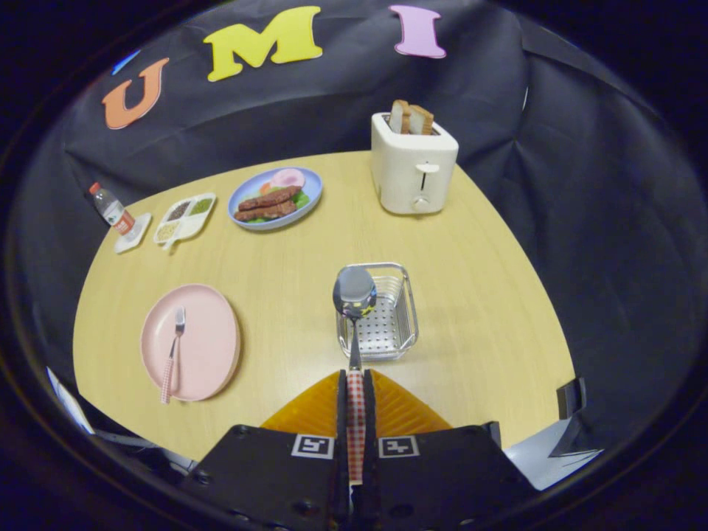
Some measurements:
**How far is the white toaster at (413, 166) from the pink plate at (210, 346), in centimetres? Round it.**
Approx. 44 cm.

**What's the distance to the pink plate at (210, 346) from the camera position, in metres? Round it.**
Approx. 0.28 m.

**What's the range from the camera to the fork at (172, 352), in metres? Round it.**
Approx. 0.27 m.

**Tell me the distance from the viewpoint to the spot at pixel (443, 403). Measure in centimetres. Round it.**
Approx. 24 cm.

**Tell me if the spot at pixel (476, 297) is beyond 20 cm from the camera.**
Yes.

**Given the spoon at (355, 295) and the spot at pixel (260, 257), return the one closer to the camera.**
The spoon at (355, 295).

